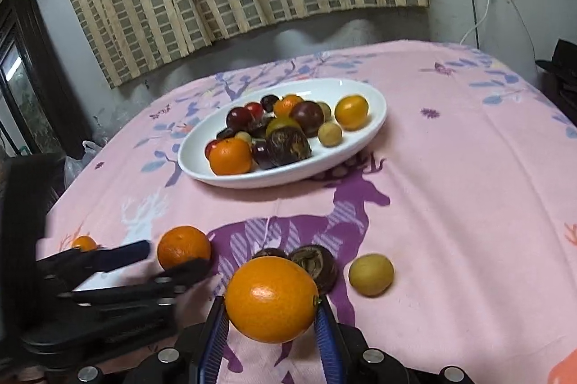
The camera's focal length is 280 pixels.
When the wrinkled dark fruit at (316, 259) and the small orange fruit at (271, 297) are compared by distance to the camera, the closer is the small orange fruit.
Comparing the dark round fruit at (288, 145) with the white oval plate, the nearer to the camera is the dark round fruit.
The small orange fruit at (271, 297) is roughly 3.6cm across.
